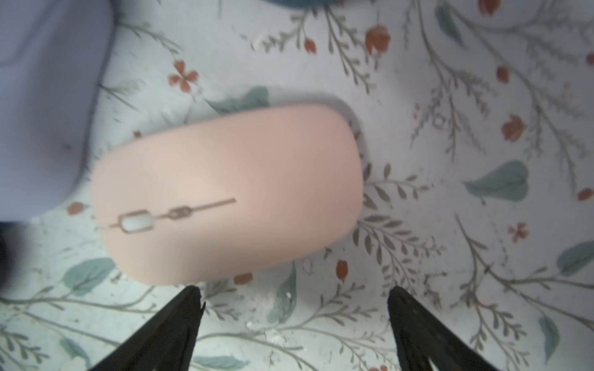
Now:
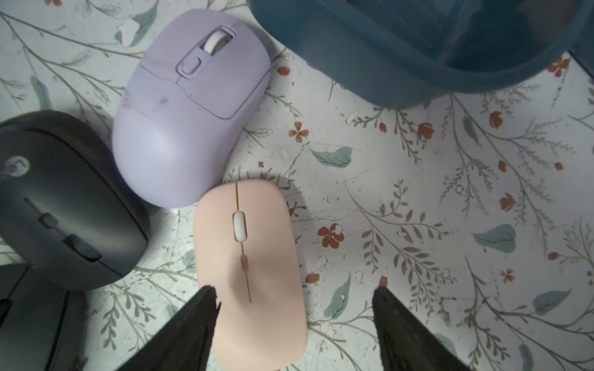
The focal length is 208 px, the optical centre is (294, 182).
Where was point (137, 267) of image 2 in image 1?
[7, 300]
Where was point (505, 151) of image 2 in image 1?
[506, 50]
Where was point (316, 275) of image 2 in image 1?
[248, 274]
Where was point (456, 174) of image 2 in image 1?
[432, 99]
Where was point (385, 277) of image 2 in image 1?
[344, 260]
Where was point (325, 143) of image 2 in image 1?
[226, 87]
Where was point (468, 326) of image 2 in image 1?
[467, 305]
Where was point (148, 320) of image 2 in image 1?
[41, 361]
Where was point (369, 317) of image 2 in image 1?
[330, 315]
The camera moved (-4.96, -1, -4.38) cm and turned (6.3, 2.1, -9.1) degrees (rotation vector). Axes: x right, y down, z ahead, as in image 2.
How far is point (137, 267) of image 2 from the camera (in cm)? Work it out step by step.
Same point in image 1: (7, 300)
Lens distortion: small, but non-square pixels can throw off triangulation
Depth by eye ≈ 13.3 cm
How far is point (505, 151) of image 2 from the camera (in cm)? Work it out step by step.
Same point in image 1: (506, 50)
Lens distortion: small, but non-square pixels can throw off triangulation
Depth by eye ≈ 15.0 cm
